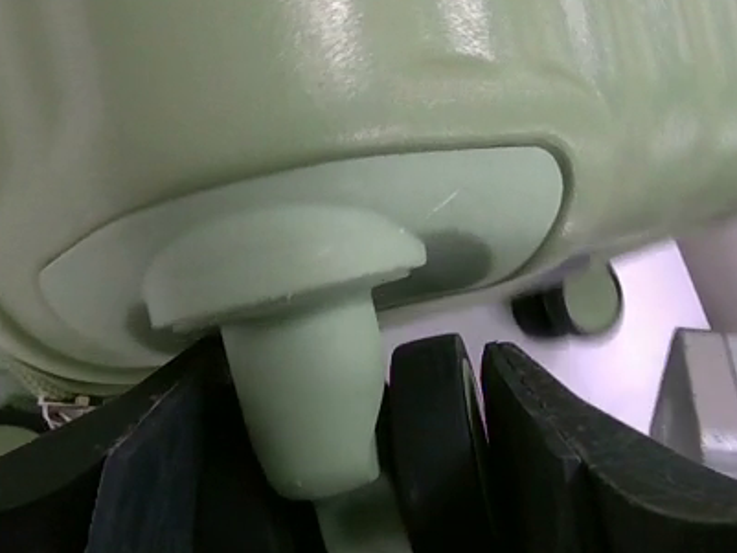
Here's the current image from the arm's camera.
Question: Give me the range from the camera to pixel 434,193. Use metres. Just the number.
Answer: 0.117

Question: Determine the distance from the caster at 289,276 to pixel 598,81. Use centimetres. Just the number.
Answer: 7.9

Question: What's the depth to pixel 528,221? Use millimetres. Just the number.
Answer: 134

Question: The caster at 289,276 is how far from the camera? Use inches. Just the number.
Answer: 4.1

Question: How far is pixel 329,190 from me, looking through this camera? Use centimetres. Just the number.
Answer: 10.7

